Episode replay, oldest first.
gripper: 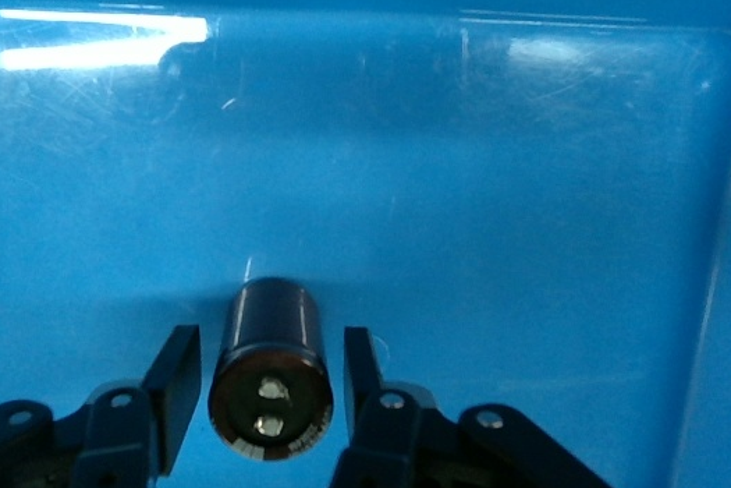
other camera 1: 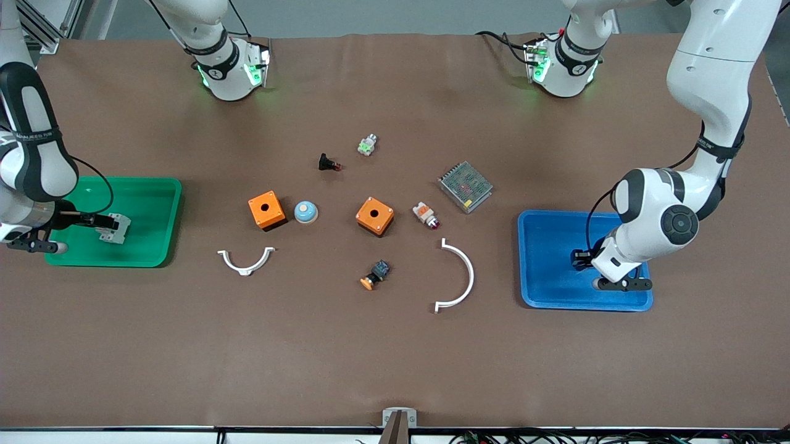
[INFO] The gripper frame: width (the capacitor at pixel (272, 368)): 0.03 m
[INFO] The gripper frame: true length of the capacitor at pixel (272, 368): 0.05 m
